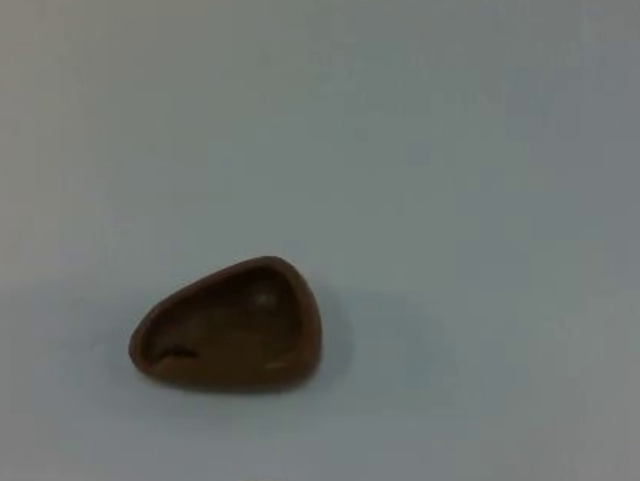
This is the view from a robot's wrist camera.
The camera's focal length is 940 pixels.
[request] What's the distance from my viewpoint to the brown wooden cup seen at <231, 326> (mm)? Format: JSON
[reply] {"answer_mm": 474}
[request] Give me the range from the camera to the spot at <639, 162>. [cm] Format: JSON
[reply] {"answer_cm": 55.6}
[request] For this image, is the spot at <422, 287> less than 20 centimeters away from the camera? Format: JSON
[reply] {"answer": false}
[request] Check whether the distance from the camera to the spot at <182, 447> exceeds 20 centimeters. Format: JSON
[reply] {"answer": true}
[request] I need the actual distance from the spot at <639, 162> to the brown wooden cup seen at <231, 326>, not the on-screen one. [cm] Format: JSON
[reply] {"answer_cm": 26.1}
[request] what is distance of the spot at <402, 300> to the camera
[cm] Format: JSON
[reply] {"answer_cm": 49.3}
